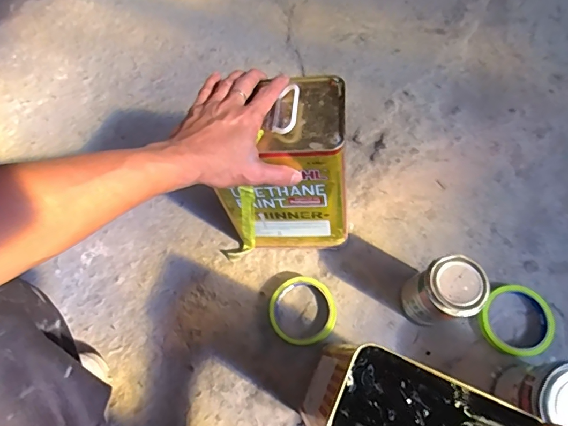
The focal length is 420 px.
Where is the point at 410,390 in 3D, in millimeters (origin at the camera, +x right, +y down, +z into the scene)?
(162, 228, 534)

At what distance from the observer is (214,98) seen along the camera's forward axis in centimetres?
44.1

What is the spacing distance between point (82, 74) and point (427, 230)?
2.587 feet

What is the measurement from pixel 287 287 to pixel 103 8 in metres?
0.872

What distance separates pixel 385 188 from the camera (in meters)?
0.687

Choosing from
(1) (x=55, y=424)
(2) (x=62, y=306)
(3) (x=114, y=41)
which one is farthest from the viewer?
(3) (x=114, y=41)

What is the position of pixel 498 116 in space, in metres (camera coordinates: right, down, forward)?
(0.385, -0.173, 0.747)

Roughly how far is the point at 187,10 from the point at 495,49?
2.233ft

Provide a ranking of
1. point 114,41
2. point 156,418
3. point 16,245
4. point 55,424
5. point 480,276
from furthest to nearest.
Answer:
point 114,41
point 156,418
point 480,276
point 55,424
point 16,245

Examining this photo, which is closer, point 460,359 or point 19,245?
point 19,245

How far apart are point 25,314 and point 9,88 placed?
84.7 centimetres

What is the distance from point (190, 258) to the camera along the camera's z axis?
672 mm

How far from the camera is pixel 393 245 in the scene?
0.643 m

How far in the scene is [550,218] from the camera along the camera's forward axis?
0.660 meters

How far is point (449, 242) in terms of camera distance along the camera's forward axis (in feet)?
2.135

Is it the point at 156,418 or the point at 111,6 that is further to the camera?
the point at 111,6

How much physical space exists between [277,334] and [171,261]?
21.1 cm

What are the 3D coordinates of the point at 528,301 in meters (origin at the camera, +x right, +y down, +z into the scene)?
(0.358, 0.129, 0.612)

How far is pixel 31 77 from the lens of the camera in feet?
3.057

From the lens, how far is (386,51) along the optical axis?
830 mm

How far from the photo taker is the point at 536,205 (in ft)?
2.189

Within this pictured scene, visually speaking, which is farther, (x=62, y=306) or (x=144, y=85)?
(x=144, y=85)

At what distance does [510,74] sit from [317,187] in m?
0.534
